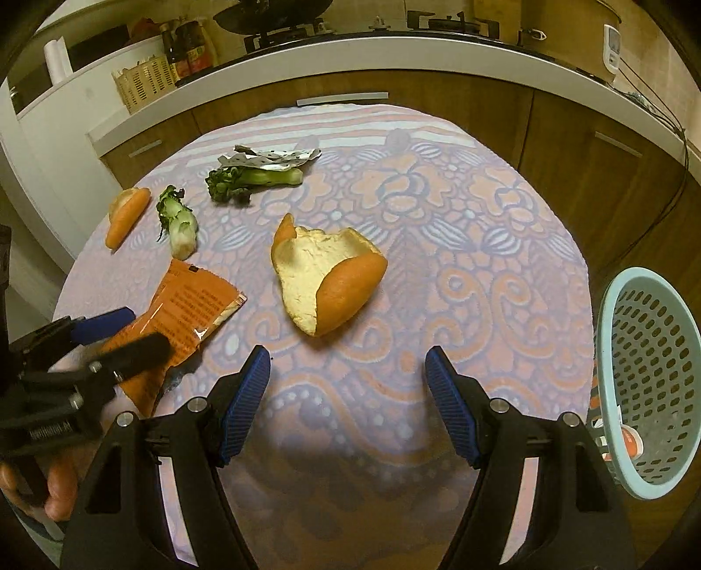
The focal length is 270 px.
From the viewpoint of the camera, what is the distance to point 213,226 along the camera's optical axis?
0.684 feet

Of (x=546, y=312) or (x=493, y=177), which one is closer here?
(x=546, y=312)

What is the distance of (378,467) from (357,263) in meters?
0.09

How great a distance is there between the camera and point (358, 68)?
0.948 feet

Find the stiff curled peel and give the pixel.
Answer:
[327, 274]

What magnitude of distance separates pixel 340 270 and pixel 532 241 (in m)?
0.15

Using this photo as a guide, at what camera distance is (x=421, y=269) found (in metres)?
0.16

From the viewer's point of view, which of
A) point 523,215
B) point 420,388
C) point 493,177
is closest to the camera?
point 420,388

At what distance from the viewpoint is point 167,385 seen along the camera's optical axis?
0.13m

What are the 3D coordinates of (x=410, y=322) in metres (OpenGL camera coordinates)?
(0.032, -0.019, -0.139)

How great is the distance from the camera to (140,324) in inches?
5.47

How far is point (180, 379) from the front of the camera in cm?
13.5

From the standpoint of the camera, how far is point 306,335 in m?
0.14

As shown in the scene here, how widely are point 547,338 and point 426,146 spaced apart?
203mm

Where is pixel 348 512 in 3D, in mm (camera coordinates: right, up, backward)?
(-1, -102, -90)

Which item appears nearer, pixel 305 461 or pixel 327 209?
pixel 305 461

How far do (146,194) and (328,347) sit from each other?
296mm

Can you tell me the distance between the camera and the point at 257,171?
0.695 feet
